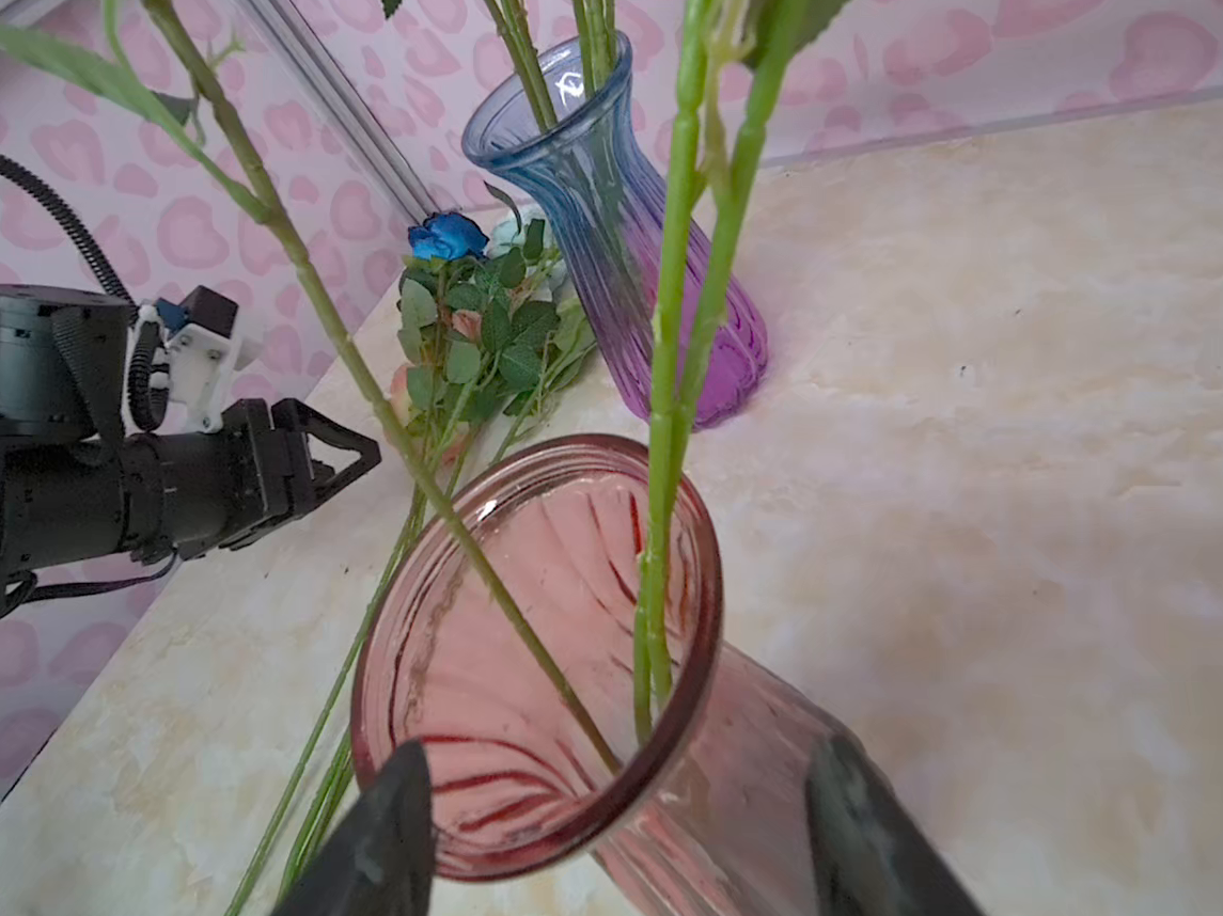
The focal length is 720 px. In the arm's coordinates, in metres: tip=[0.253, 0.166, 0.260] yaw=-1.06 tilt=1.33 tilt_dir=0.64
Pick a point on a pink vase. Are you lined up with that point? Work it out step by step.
Pink vase: pixel (689, 822)
Spot straight below the gripper: below the picture
Error right in the picture: about -0.031 m
Error up in the picture: about 0.028 m
Picture right, in the arm's axes = (cos(yaw), sin(yaw)) = (cos(-1.06), sin(-1.06)) = (0.489, -0.872)
Picture up, in the arm's axes = (-sin(yaw), cos(yaw)) = (0.872, 0.489)
Move = error right * picture right + error up * picture up = -0.031 * (0.489, -0.872) + 0.028 * (0.872, 0.489) = (0.009, 0.041) m
Goal = tip + move = (0.253, 0.166) + (0.009, 0.041) = (0.262, 0.207) m
Length of the move = sqrt(0.009^2 + 0.041^2) = 0.042 m
Lined up (within 0.02 m)? 0.042 >= 0.02, so no
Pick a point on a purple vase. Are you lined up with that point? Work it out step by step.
Purple vase: pixel (582, 168)
Spot straight below the gripper: below the picture
Error right in the picture: about -0.044 m
Error up in the picture: about 0.293 m
Picture right, in the arm's axes = (cos(yaw), sin(yaw)) = (cos(-1.06), sin(-1.06)) = (0.489, -0.872)
Picture up, in the arm's axes = (-sin(yaw), cos(yaw)) = (0.872, 0.489)
Move = error right * picture right + error up * picture up = -0.044 * (0.489, -0.872) + 0.293 * (0.872, 0.489) = (0.234, 0.182) m
Goal = tip + move = (0.253, 0.166) + (0.234, 0.182) = (0.487, 0.348) m
Length of the move = sqrt(0.234^2 + 0.182^2) = 0.296 m
Lined up (within 0.02 m)? 0.296 >= 0.02, so no
